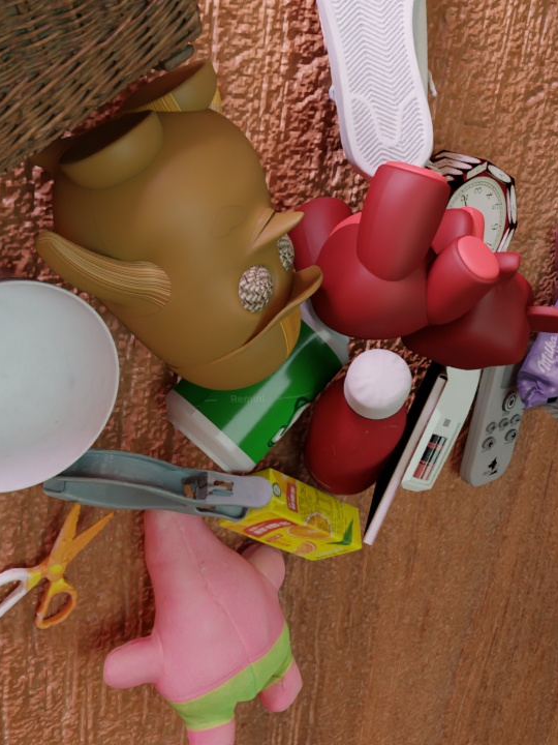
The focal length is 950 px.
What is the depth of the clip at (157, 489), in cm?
68.9
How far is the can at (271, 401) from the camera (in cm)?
73.5
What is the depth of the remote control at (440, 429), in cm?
91.4
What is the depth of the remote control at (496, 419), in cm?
95.0
